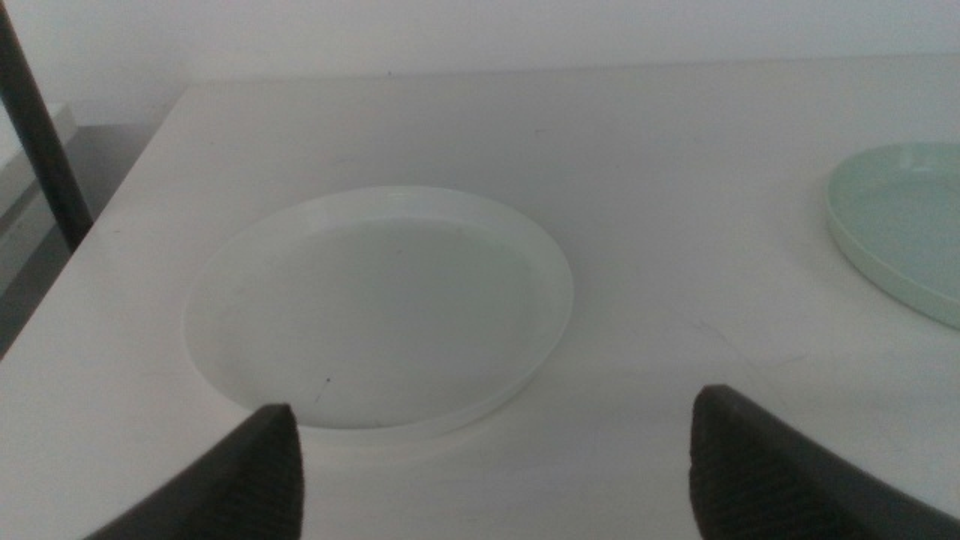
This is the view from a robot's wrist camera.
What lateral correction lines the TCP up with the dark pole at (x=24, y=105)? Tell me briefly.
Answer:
Roughly 24.6 cm left for the dark pole at (x=24, y=105).
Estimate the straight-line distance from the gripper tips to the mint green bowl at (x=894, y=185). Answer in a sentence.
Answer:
It's 42.0 cm.
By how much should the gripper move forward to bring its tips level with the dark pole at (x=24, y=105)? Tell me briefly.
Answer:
Roughly 26.9 cm ahead of the tips.
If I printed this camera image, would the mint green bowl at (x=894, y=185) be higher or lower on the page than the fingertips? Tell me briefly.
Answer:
The mint green bowl at (x=894, y=185) is higher in the camera image.
